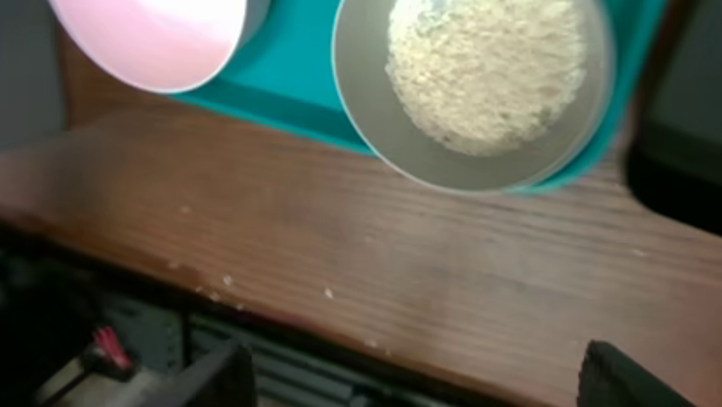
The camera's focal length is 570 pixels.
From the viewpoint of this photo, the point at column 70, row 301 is 0.439 m away.
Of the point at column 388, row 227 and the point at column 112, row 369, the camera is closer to the point at column 388, row 227.
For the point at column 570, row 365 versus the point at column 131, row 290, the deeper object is the point at column 131, row 290.
